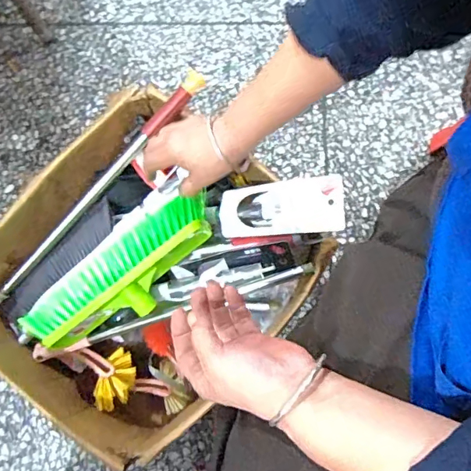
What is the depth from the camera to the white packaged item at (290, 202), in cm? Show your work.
Opposite edges: (218, 212), (344, 202)
Real size across the line of sight: about 16.5 cm
Size in the image = sqrt((344 - 218)^2 + (212 - 202)^2) = 126 px
Focal length: about 470 px
Distance = focal length * real size / size in the image = 470 * 16.5 / 126 = 61.5 cm
